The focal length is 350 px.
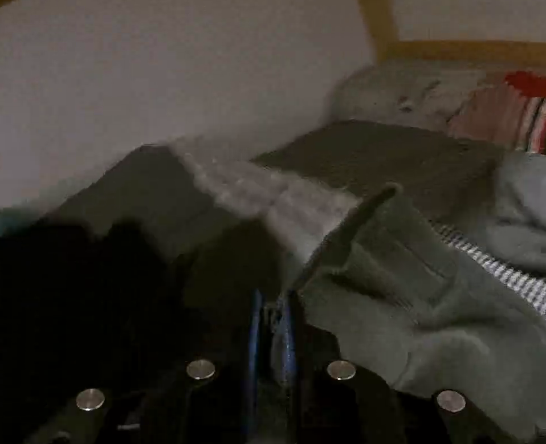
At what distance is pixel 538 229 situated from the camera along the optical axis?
36.7 centimetres

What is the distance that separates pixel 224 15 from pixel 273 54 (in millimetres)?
226

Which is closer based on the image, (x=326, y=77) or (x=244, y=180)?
(x=244, y=180)

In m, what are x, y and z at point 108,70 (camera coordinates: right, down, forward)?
(-0.477, -0.437, 0.857)

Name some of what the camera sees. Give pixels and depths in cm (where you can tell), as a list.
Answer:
- striped cloth [276, 195]: 57.0 cm
- grey knit garment [419, 297]
- white wall [162, 69]: 94.3 cm

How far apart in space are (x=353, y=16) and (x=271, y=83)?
52.3cm

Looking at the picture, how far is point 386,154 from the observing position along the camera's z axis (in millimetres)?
840

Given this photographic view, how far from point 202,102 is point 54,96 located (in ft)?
1.52

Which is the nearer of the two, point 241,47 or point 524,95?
point 524,95

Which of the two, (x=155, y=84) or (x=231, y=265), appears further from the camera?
(x=155, y=84)

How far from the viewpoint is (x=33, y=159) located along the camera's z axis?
2.656 ft

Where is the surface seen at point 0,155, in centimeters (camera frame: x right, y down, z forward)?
(-76.9, -18.6, 74.8)

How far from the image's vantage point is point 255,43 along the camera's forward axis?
107.2 cm

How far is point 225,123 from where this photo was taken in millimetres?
1105

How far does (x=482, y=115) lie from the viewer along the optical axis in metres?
0.78

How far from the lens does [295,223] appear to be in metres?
0.50

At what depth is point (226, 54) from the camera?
1.04 meters

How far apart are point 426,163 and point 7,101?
1108mm
